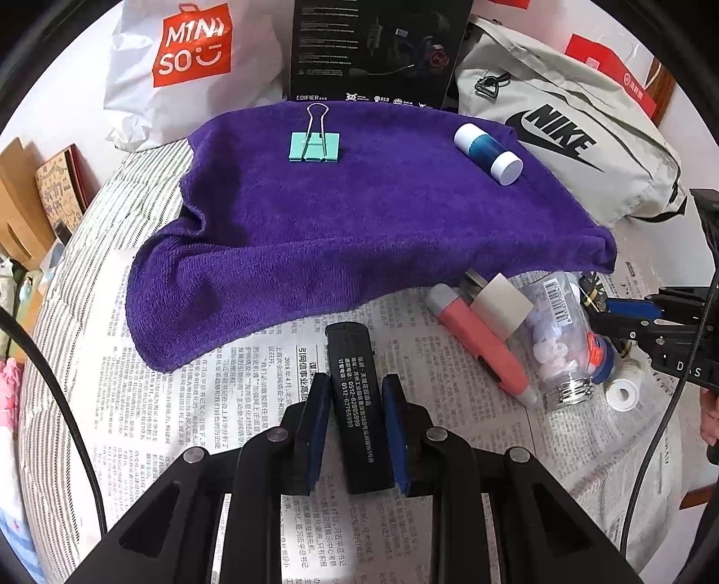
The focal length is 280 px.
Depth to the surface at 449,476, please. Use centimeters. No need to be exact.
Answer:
6 cm
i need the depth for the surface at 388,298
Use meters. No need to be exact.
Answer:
0.16 m
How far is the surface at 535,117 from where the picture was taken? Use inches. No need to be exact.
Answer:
9 in
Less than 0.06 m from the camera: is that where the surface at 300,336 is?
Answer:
nope
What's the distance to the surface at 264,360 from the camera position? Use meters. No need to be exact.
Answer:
0.13 m
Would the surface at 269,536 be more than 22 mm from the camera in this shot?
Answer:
yep
